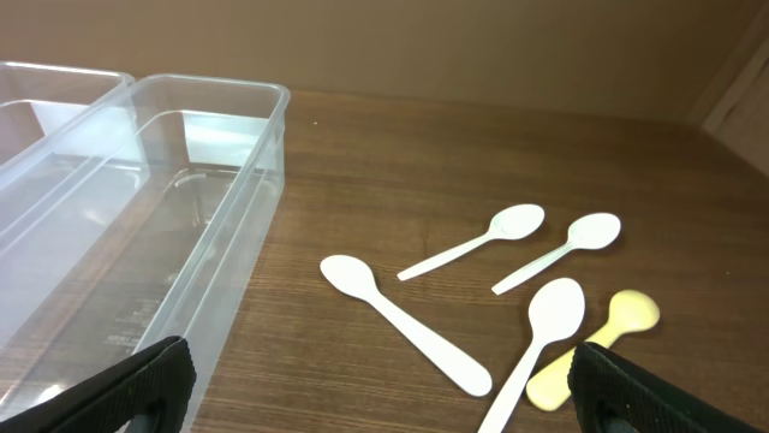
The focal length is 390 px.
Operator: Could you work out how far sideways the hand needs to shift to line up with the pale plastic utensil @ column 349, row 274?
Robot: left: 2.7 cm
Operator: Give the along-axis distance from the fingertip plane to the pale plastic utensil @ column 349, row 274.
Robot: approx. 19.3 cm
